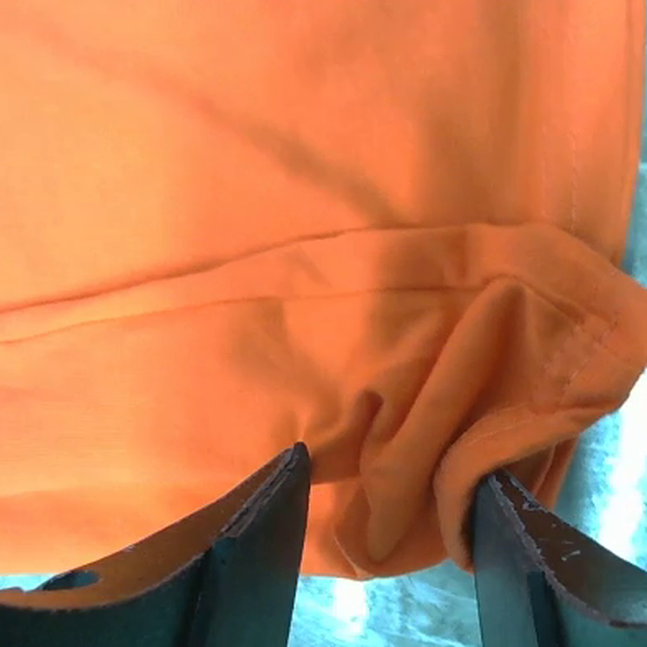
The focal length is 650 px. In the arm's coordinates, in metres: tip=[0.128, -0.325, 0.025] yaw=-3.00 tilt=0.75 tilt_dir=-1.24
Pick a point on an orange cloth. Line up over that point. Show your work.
Orange cloth: pixel (206, 230)
Spot straight below the gripper: (388, 465)
Error right in the image ≈ -0.049 m
Error up in the image ≈ 0.055 m
Image right, in the arm's axes = (cos(yaw), sin(yaw)) = (cos(-3.00), sin(-3.00)) = (-0.990, -0.141)
Image up, in the arm's axes = (-sin(yaw), cos(yaw)) = (0.141, -0.990)
Move = error right · image right + error up · image up = -0.049 · (-0.990, -0.141) + 0.055 · (0.141, -0.990) = (0.056, -0.048) m
Target = tip + move = (0.128, -0.325) + (0.056, -0.048) = (0.184, -0.373) m
Length of the move = √(0.056² + (-0.048)²) = 0.074 m
Lined up to begin with (within 0.02 m)? 0.074 ≥ 0.02, so no
